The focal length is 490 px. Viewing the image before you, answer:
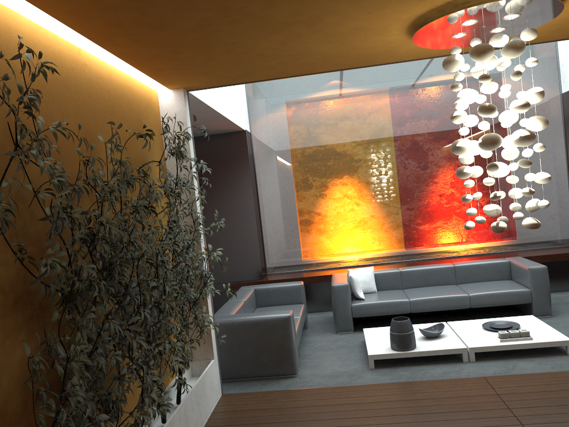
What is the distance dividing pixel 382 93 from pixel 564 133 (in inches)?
115

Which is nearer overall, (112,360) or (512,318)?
(112,360)

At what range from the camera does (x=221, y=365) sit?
518 centimetres

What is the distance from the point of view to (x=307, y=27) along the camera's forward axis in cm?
335

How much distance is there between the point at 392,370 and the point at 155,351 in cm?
303

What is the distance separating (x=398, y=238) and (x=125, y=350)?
235 inches

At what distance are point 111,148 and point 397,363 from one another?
3650 millimetres

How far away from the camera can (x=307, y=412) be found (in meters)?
4.24

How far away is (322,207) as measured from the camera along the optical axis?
8.22 meters

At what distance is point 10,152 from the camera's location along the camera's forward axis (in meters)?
2.09

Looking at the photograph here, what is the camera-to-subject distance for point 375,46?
398 cm

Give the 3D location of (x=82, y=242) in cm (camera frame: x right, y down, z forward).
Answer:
(-108, 16, 264)

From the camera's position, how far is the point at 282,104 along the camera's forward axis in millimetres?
8217

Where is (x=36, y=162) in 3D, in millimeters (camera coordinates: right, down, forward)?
(-1214, -249, 2416)

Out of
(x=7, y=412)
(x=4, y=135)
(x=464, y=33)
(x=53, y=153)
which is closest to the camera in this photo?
(x=7, y=412)

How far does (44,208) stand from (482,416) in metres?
3.46

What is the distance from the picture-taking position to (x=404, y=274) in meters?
7.05

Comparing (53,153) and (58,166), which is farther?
(53,153)

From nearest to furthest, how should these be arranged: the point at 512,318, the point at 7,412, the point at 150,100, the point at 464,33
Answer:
the point at 7,412, the point at 464,33, the point at 150,100, the point at 512,318

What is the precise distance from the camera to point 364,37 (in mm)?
3707

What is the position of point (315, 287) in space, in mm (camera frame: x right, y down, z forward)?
(489, 1168, 7816)

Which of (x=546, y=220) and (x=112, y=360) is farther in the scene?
(x=546, y=220)

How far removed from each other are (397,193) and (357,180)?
0.70 m
